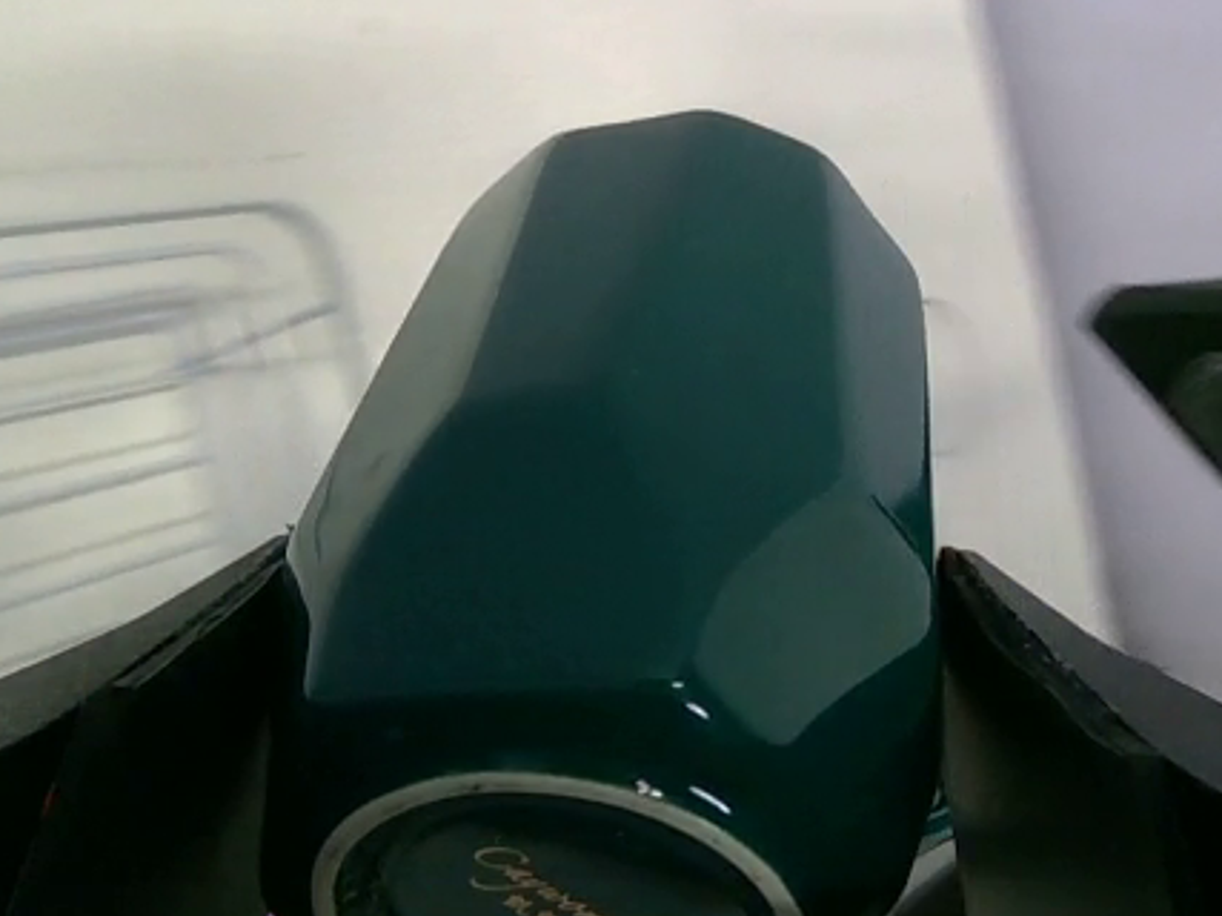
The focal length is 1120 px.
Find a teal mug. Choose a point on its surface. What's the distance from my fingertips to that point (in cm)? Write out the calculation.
Where the fingertips would meet: pixel (629, 567), depth ≈ 14.9 cm
Teal mug: pixel (605, 748), depth ≈ 8.8 cm
Forward = object depth - fingertip depth = 8.8 - 14.9 = -6.1 cm
Right of the fingertips ≈ 0.0 cm
Down from the fingertips ≈ 0.7 cm
Straight-line distance = sqrt(forward^2 + right^2 + down^2) = sqrt((-6.1)^2 + 0.0^2 + 0.7^2) = 6.1 cm
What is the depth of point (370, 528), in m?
0.10
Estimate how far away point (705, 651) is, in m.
0.09
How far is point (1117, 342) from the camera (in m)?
0.28
